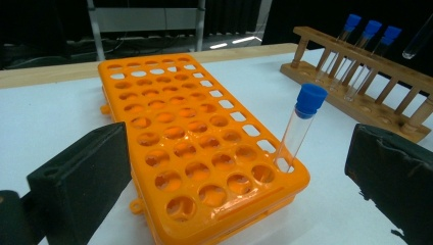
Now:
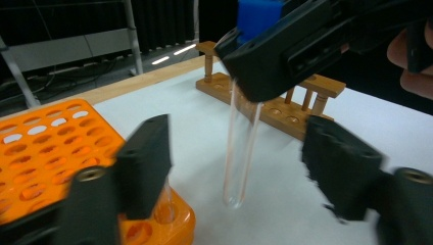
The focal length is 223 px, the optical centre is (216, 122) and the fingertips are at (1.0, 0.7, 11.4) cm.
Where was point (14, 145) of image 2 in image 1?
[142, 79]
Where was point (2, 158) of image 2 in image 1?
[135, 87]
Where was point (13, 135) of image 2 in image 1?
[139, 71]
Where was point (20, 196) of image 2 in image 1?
[156, 117]
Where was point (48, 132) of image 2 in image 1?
[167, 75]
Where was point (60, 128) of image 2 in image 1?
[176, 74]
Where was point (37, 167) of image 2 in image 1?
[164, 100]
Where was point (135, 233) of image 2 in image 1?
[259, 173]
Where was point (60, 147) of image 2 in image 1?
[180, 89]
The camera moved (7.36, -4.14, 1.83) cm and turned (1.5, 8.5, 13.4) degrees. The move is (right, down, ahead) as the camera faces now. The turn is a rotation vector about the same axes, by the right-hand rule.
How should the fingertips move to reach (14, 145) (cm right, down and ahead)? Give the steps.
Same point in image 1: (142, 79)
Lens distortion: small
Without the rotation = (142, 79) rotated by (-1.5, -8.5, -13.4) degrees = (96, 106)
Shift in x = 96 - 14 = 82 px
Pixels from centre = 96 - 216 = -120 px
Depth = (focal length * move right - pixels from centre * move ahead) / shift = (223 * 7.36 - (-120) * 1.83) / 82 = (1641.28 - (-219.6)) / 82 = 1860.88 / 82 = 22.7 cm
Right of the camera: about -20.8 cm
Down from the camera: about 2.3 cm
Offset = (right, down, depth) - fingertips = (-20.8, 2.3, 22.7) - (1.0, 0.7, 11.4) = (-21.8, 1.6, 11.3) cm
Is that point where the fingertips would close? no
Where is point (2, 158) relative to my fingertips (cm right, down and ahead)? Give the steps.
Same point in image 1: (135, 87)
Lens distortion: small
Without the rotation = (135, 87) rotated by (-1.5, -8.5, -13.4) degrees = (90, 116)
Shift in x = 90 - 2 = 88 px
Pixels from centre = 90 - 216 = -126 px
Depth = (focal length * move right - pixels from centre * move ahead) / shift = (223 * 7.36 - (-126) * 1.83) / 88 = (1641.28 - (-230.58)) / 88 = 1871.86 / 88 = 21.3 cm
Right of the camera: about -20.7 cm
Down from the camera: about 3.5 cm
Offset = (right, down, depth) - fingertips = (-20.7, 3.5, 21.3) - (1.0, 0.7, 11.4) = (-21.7, 2.8, 9.9) cm
Is that point where the fingertips would close? no
